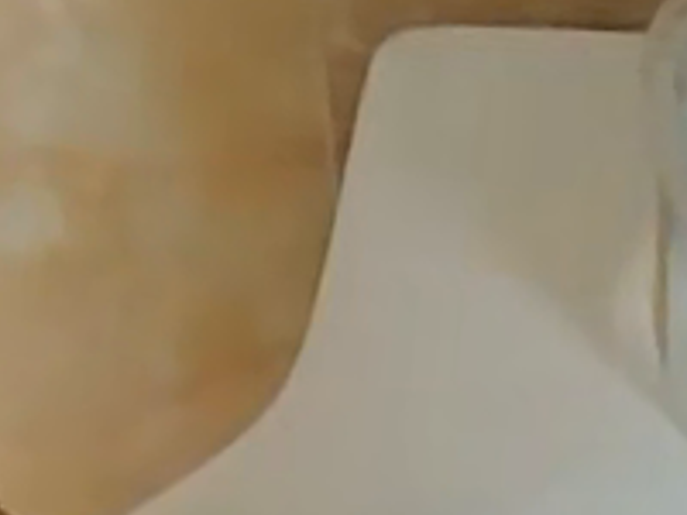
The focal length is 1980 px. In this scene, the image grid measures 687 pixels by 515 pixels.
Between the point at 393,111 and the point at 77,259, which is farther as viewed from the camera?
the point at 77,259

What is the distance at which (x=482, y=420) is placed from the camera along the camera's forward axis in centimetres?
52.0

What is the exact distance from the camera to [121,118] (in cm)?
91.3

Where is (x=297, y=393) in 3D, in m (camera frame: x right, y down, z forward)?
(-0.012, 0.037, 0.536)

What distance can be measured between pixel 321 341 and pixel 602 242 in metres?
0.082

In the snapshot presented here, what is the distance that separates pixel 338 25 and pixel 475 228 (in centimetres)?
14.2

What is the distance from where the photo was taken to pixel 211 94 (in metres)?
0.887

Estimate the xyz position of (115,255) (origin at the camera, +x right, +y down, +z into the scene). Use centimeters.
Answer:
(-11.1, -0.1, 97.7)

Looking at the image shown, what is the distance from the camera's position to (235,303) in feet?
3.232

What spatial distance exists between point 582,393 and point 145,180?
45.3 centimetres

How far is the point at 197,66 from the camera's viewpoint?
87.5cm

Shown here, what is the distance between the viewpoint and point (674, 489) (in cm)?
50.2

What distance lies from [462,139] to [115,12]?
330mm

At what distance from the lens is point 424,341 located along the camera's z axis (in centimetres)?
53.5

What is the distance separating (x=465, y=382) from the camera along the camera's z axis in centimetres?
52.7

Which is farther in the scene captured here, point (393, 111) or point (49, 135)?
point (49, 135)

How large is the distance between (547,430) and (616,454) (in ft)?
0.063

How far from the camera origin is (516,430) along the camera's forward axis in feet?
1.696

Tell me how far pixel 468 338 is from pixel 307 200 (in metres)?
0.399

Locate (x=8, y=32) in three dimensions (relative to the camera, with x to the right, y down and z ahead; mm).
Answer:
(-147, -99, 889)
